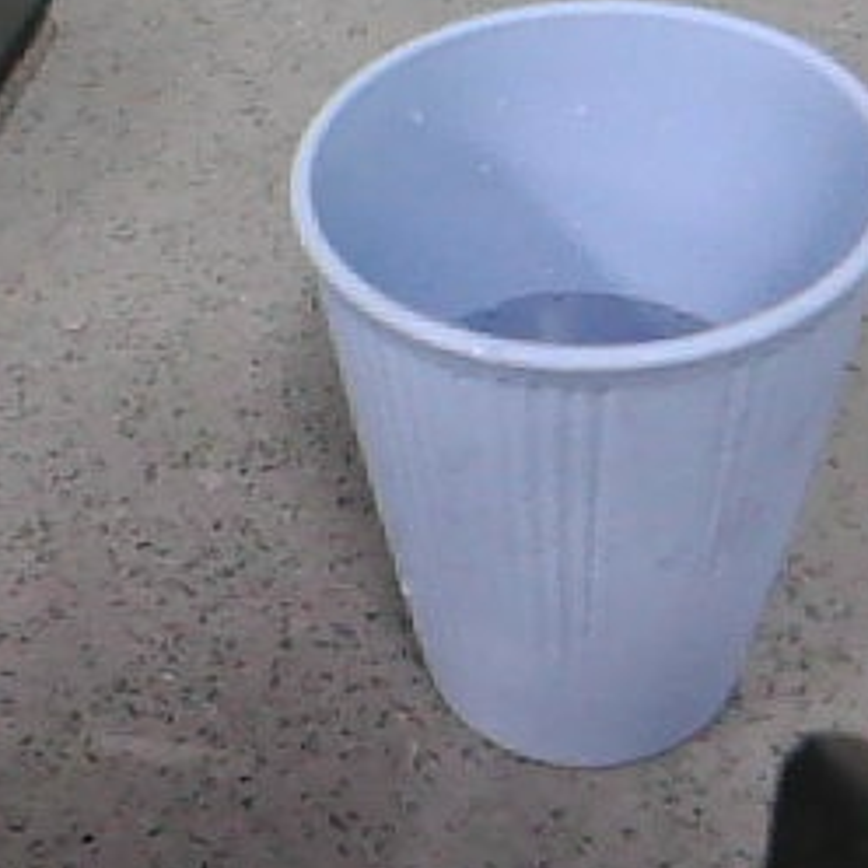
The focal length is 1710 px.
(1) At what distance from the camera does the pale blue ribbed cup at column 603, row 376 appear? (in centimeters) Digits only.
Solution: 20.9
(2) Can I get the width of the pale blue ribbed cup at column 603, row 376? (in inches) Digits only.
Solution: 3.0
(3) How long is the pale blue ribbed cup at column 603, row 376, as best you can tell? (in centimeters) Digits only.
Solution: 11.6
